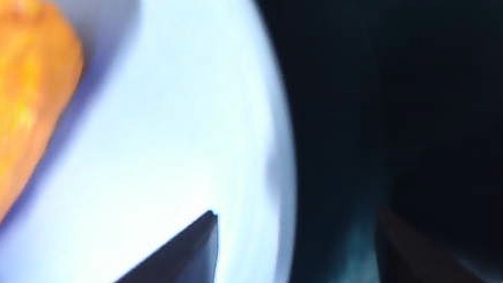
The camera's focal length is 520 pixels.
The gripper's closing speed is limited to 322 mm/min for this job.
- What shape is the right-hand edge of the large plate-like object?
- A smooth, curved arc
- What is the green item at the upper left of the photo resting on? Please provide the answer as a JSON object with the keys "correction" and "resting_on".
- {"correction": "The item at the upper left is orange, not green.", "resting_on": "a pale, plate-like surface"}
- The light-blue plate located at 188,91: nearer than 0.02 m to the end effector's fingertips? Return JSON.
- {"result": false}
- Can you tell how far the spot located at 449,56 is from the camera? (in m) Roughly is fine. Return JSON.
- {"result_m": 0.12}
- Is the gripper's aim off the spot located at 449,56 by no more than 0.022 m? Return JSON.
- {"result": false}
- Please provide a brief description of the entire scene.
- A blurred, close view shows part of a pale, bluish-white plate with an orange item on it at the upper left. The area to the right is very dark and shows little detail. Two dark gripper fingers are visible along the bottom edge.
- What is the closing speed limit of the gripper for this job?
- 322 mm/min
